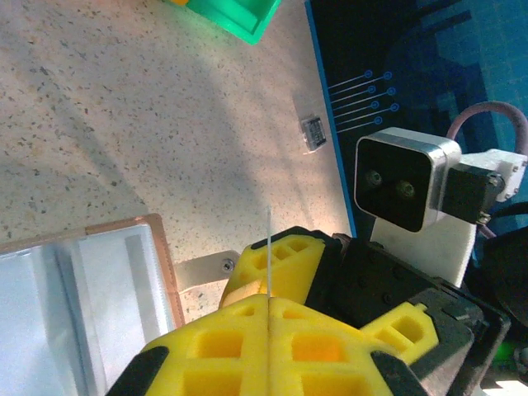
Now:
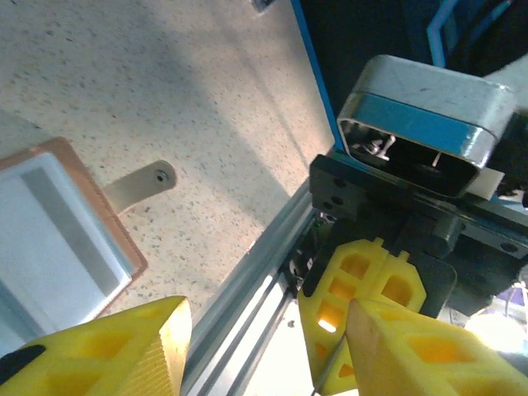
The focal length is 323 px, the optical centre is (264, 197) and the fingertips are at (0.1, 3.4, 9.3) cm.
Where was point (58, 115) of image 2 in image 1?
[159, 197]
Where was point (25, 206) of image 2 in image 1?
[119, 264]
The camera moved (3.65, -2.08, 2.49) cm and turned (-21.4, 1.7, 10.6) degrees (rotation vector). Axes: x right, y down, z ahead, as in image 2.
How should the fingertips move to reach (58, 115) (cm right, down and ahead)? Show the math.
Same point in image 1: (159, 197)
Lens distortion: small
With the camera's turn undone = (159, 197) rotated by (21.4, -1.7, -10.6) degrees = (132, 93)
Shift in x = 132 - 58 = 74 px
Pixels from centre = 132 - 264 = -132 px
Depth = (focal length * move right - pixels from centre * move ahead) / shift = (323 * 3.65 - (-132) * 2.49) / 74 = (1178.95 - (-328.68)) / 74 = 1507.63 / 74 = 20.4 cm
Right of the camera ≈ -13.2 cm
Down from the camera ≈ -5.2 cm
Offset = (right, down, depth) - fingertips = (-13.2, -5.2, 20.4) - (0.1, 3.4, 9.3) = (-13.3, -8.6, 11.1) cm
Between the fingers? no
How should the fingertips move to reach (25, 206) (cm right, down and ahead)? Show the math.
Same point in image 1: (119, 264)
Lens distortion: small
With the camera's turn undone = (119, 264) rotated by (21.4, -1.7, -10.6) degrees = (114, 169)
Shift in x = 114 - 25 = 89 px
Pixels from centre = 114 - 264 = -150 px
Depth = (focal length * move right - pixels from centre * move ahead) / shift = (323 * 3.65 - (-150) * 2.49) / 89 = (1178.95 - (-373.5)) / 89 = 1552.45 / 89 = 17.4 cm
Right of the camera ≈ -13.1 cm
Down from the camera ≈ 0.5 cm
Offset = (right, down, depth) - fingertips = (-13.1, 0.5, 17.4) - (0.1, 3.4, 9.3) = (-13.2, -2.9, 8.1) cm
Between the fingers? no
